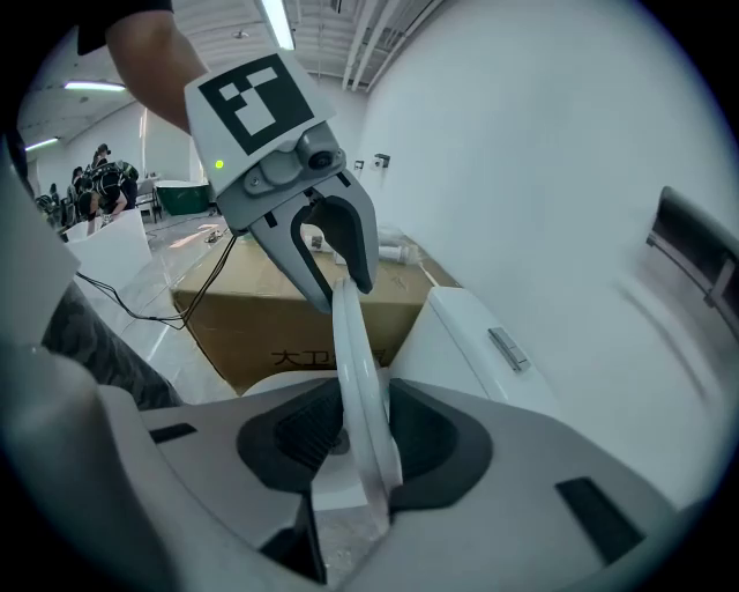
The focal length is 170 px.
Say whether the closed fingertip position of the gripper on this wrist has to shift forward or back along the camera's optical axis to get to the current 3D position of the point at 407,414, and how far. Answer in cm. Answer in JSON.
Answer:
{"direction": "back", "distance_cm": 2.8}

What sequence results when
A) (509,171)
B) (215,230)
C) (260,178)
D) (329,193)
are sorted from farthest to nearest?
(215,230), (509,171), (329,193), (260,178)

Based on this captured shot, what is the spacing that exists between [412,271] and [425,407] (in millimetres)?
563

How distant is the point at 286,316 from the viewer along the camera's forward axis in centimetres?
38.1

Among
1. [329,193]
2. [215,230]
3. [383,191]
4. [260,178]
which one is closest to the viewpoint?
[260,178]

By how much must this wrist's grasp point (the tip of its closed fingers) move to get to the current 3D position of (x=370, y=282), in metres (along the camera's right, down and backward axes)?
(0.010, -0.063, -0.061)

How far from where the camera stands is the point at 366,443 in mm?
81

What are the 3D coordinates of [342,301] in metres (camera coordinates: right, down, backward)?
(-0.019, 0.006, -0.136)

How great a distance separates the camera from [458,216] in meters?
0.579

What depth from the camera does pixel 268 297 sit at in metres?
0.343

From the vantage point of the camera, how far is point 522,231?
354mm

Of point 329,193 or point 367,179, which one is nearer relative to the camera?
point 329,193

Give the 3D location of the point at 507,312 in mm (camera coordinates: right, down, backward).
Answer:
(383, 53, -398)

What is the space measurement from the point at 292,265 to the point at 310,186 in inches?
2.58

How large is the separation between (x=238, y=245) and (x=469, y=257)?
2.513 ft

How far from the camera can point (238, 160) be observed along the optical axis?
0.242 feet

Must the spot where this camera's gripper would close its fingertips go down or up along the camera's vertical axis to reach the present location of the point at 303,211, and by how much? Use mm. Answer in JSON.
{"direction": "up", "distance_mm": 118}

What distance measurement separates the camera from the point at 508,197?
0.381 metres

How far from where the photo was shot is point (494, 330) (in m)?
0.263

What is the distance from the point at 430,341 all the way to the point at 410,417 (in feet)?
0.940

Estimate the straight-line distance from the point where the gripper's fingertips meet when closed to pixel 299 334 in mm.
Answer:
363

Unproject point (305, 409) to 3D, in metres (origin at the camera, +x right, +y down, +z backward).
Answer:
(-0.026, 0.050, -0.064)

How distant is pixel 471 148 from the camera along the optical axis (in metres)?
0.480

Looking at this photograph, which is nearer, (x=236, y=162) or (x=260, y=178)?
(x=236, y=162)

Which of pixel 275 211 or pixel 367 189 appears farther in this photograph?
pixel 367 189

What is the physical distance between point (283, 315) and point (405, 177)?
3.576ft

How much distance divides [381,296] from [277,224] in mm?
338
